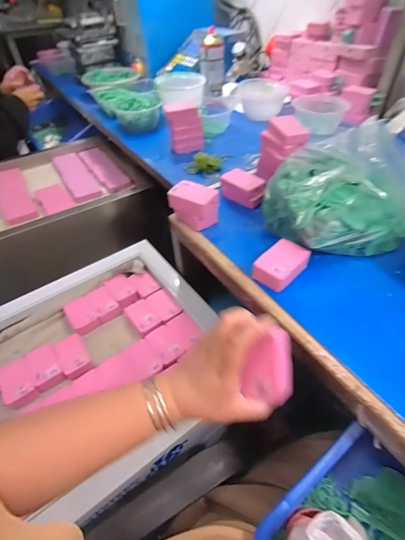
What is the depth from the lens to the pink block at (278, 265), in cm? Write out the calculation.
Edge pixels: (260, 284), (299, 245)
Real span across the line of sight ≈ 7.4 cm
Apparent span = √((299 - 260)² + (284 - 245)²) = 55 px
Focal length ≈ 300 px
Distance = focal length · real span / apparent span = 300 · 7.4 / 55 = 40.4 cm
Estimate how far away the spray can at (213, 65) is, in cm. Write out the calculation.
Edge pixels: (212, 25), (212, 96)
Real span across the line of sight ≈ 20.0 cm
Apparent span = 96 - 25 = 71 px
Distance = focal length · real span / apparent span = 300 · 20.0 / 71 = 84.5 cm
